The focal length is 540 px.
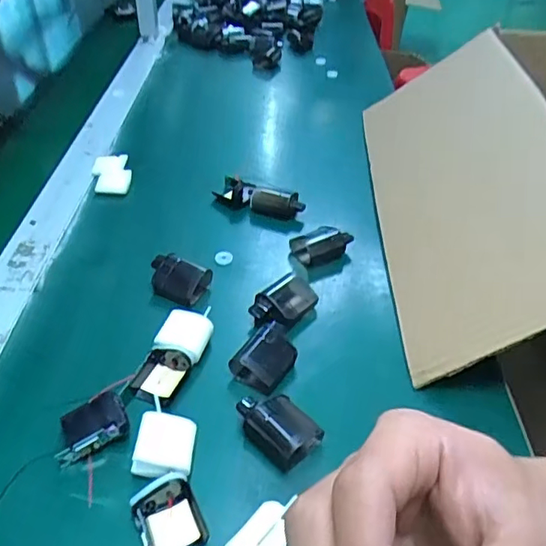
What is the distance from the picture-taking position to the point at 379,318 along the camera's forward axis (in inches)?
18.39

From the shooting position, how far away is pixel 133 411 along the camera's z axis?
0.396 metres

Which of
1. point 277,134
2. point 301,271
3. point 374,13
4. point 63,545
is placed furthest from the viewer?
point 374,13

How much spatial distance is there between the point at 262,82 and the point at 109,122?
0.345 meters

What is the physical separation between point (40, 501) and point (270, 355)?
0.585ft

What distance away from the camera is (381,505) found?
0.148 m

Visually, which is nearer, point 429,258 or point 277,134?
point 429,258

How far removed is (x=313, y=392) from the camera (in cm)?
41.3

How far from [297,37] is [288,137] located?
0.185 metres

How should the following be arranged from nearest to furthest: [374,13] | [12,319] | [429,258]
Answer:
[12,319]
[429,258]
[374,13]

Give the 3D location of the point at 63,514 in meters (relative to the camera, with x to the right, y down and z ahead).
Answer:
(-0.128, 0.148, 0.331)

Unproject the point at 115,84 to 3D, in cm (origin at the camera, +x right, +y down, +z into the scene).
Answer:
(-24.8, -29.8, 85.4)

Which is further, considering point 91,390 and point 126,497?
point 91,390

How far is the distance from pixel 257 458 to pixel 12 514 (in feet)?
0.515

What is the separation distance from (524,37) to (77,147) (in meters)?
0.601

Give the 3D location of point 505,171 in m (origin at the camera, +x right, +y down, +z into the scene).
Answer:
(0.275, -0.121, 0.641)

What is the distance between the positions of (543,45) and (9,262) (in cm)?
71.4

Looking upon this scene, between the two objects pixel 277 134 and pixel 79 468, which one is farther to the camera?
pixel 277 134

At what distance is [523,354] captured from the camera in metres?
0.379

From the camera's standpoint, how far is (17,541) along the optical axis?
318 millimetres

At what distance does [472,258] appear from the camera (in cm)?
68.8

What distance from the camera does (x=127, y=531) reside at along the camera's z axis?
323 millimetres

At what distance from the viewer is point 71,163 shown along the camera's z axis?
2.167ft
